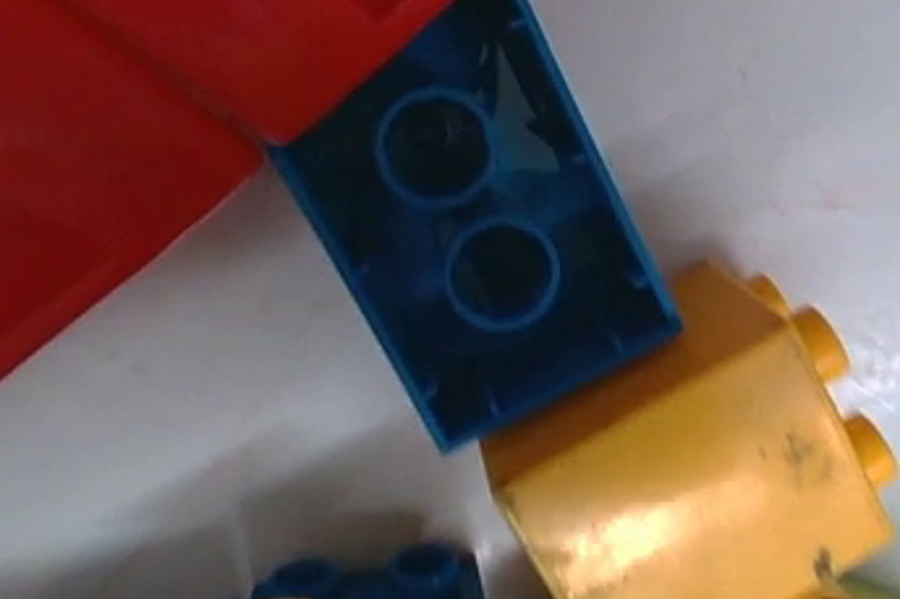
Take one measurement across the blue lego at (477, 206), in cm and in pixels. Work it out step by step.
Physical size: about 3.0 cm
Endpoints: (345, 277), (592, 146)
Size in the image = sqrt((592 - 345)^2 + (277 - 146)^2) = 280 px
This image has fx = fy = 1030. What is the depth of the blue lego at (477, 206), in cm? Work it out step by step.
Distance = focal length * physical size / size in the image = 1030 * 3.0 / 280 = 11.0 cm
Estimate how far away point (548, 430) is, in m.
0.117
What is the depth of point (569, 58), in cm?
13.3
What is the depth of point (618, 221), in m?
0.114
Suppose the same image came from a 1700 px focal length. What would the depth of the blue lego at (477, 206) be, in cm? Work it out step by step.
Distance = focal length * physical size / size in the image = 1700 * 3.0 / 280 = 18.2 cm
